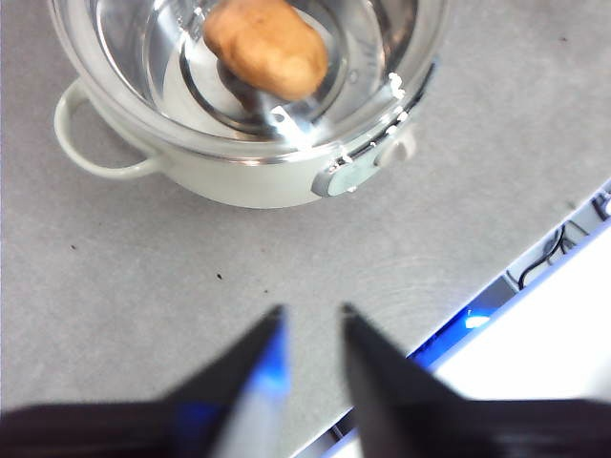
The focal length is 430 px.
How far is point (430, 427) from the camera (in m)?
0.064
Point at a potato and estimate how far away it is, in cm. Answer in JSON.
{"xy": [260, 37], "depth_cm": 30.8}
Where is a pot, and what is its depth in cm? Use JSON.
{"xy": [242, 147], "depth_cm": 24.6}
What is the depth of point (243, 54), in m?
0.310
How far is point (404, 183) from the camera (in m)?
0.393
